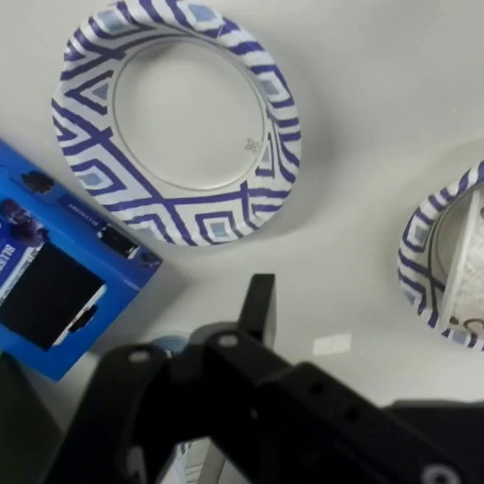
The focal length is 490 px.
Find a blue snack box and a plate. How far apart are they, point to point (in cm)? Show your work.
Blue snack box: at (2, 249), depth: about 34.5 cm
Plate: at (178, 133), depth: about 32.7 cm
Difference in the image plane: about 15.0 cm
Depth difference = 34.5 - 32.7 = 1.8 cm
Total distance = sqrt(difference in the image plane^2 + depth difference^2) = sqrt(15.0^2 + 1.8^2) = 15.1 cm
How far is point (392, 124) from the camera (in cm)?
30.7
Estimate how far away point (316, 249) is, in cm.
36.3
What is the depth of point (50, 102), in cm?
33.1
